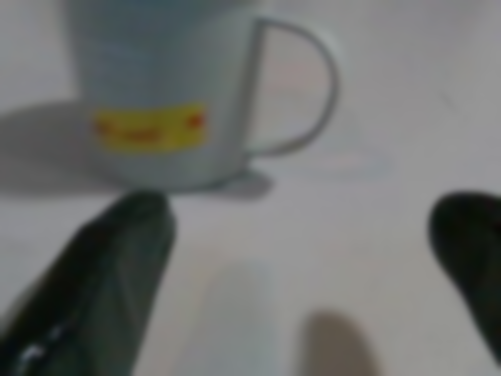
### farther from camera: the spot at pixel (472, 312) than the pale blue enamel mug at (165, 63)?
No

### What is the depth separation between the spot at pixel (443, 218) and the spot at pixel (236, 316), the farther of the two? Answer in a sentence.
How much farther the spot at pixel (236, 316) is than the spot at pixel (443, 218) from the camera: 27 millimeters.

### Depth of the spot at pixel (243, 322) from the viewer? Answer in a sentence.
The distance from the camera to the spot at pixel (243, 322) is 120 millimeters.

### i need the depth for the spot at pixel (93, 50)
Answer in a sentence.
In camera coordinates, the spot at pixel (93, 50) has a depth of 130 millimeters.

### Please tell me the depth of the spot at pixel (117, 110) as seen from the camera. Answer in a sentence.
The scene depth at the spot at pixel (117, 110) is 139 millimeters.

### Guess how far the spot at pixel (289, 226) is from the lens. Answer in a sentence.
Along the camera's viewing axis, the spot at pixel (289, 226) is 153 millimeters out.

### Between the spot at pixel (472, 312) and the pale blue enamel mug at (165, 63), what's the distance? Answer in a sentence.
From the spot at pixel (472, 312) to the pale blue enamel mug at (165, 63) it is 108 millimeters.

